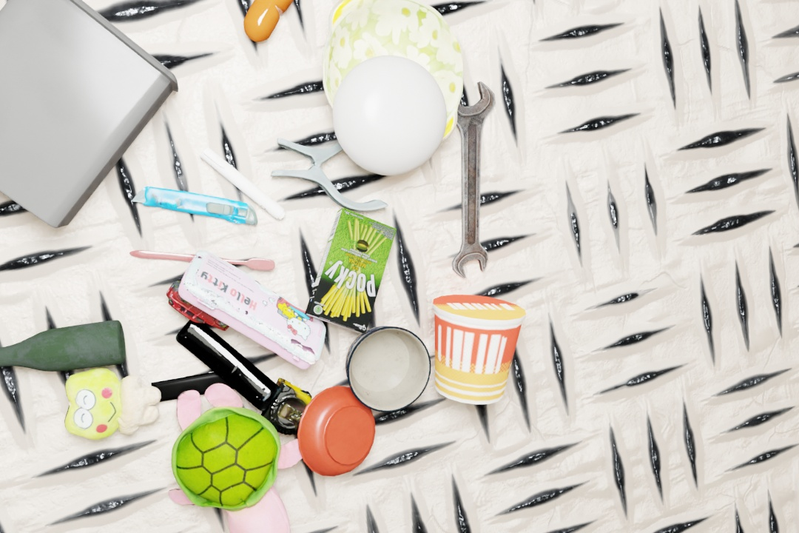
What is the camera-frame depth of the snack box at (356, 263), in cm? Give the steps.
Edge pixels: (371, 218), (336, 324)
Actual size across the view ≈ 14.8 cm
Apparent size = √((371 − 336)² + (324 − 218)²) = 112 px
Focal length ≈ 680 px
Distance from the camera = focal length × actual size / apparent size = 680 × 14.8 / 112 = 89.9 cm
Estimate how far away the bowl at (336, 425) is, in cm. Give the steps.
Edge pixels: (336, 385), (336, 475)
Actual size across the view ≈ 12.1 cm
Apparent size = 475 − 385 = 90 px
Distance from the camera = focal length × actual size / apparent size = 680 × 12.1 / 90 = 91.4 cm
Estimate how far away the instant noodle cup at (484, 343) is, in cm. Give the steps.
Edge pixels: (477, 295), (477, 404)
Actual size across the view ≈ 15.0 cm
Apparent size = 404 − 295 = 109 px
Distance from the camera = focal length × actual size / apparent size = 680 × 15.0 / 109 = 93.6 cm
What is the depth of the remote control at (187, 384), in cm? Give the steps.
Edge pixels: (160, 391), (222, 380)
Actual size across the view ≈ 8.3 cm
Apparent size = √((222 − 160)² + (391 − 380)²) = 63 px
Distance from the camera = focal length × actual size / apparent size = 680 × 8.3 / 63 = 89.6 cm
